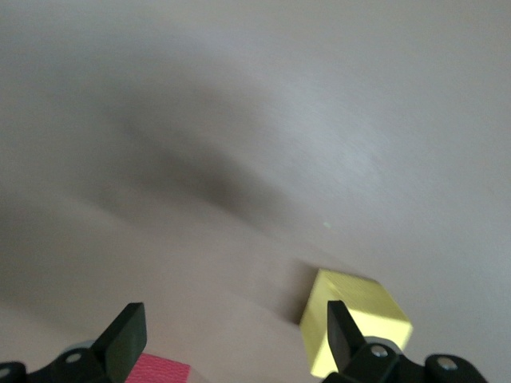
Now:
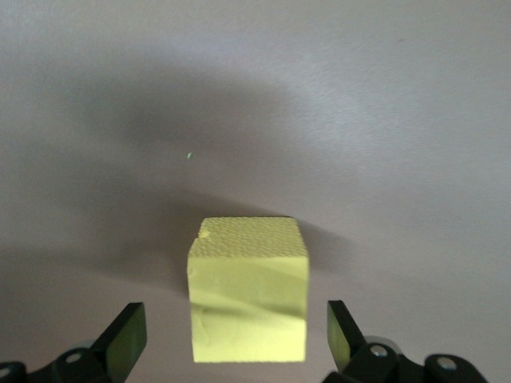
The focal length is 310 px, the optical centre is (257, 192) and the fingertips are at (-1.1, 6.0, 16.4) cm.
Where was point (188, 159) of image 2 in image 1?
[326, 227]
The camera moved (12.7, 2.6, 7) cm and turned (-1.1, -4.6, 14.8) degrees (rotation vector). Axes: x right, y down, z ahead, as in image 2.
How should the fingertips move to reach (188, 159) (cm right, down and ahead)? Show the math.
Match in image 1: (326, 227)
Lens distortion: small
Without the rotation = (326, 227) rotated by (1.1, 4.6, -14.8) degrees = (358, 199)
Disparity in x = 358 - 188 = 170 px
Pixels from centre = 358 - 257 = 101 px
Depth = (focal length × move right - pixels from centre × move ahead) / disparity = (310 × 12.7 - 101 × 7) / 170 = (3937 - 707) / 170 = 3230 / 170 = 19.0 cm
Right of the camera = (x - centre x) × depth / focal length = (188 - 257) × 19.0 / 310 = -4.2 cm
Down from the camera = (y - centre y) × depth / focal length = (159 - 192) × 19.0 / 310 = -2.0 cm
Offset = (right, down, depth) - fingertips = (-4.2, -2.0, 19.0) - (-1.1, 6.0, 16.4) = (-3.1, -8.0, 2.6) cm
If I closed now, would that point be between the fingertips? no
